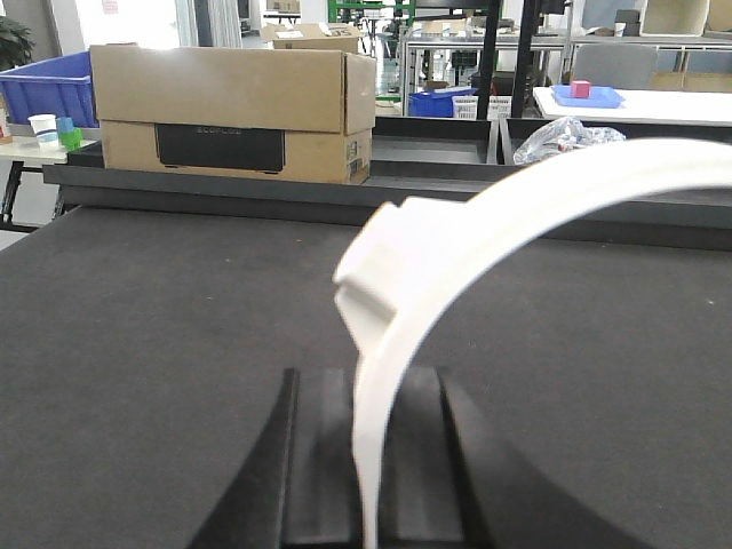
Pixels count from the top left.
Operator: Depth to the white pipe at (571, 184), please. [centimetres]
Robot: 9.0 cm
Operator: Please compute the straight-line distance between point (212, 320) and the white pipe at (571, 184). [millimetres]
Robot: 692 mm
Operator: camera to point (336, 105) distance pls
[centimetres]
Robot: 95.2 cm
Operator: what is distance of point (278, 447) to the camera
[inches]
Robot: 3.5 in
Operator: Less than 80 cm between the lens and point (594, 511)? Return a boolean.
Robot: True
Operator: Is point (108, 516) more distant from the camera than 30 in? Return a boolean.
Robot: False
